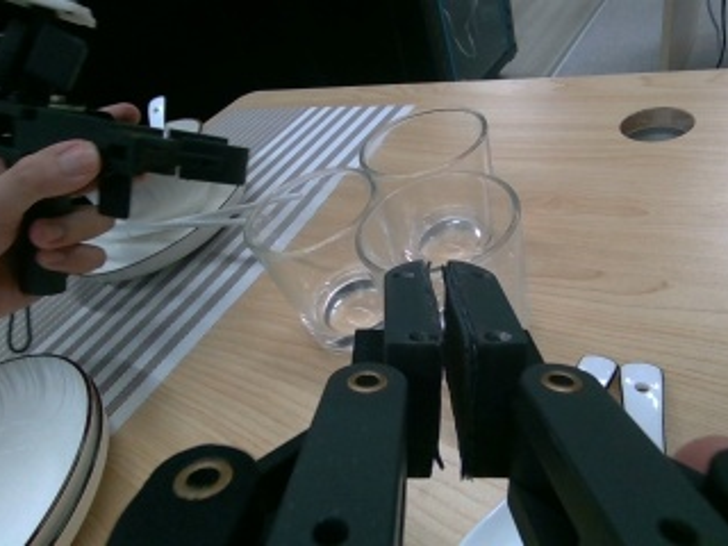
Measured point to point, the surface at (383,497) and the surface at (574,324) are 0.229m apart.
The distance between the lens and the surface at (415,342) is 0.076m.
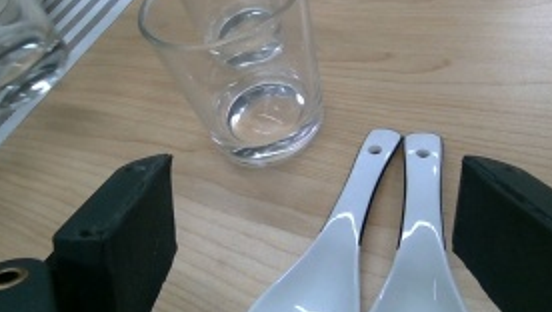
Measured point to point, the surface at (85,277) and the surface at (101,241) are 0.007m apart.
The distance between the lens and the surface at (241,89) is 0.182m.
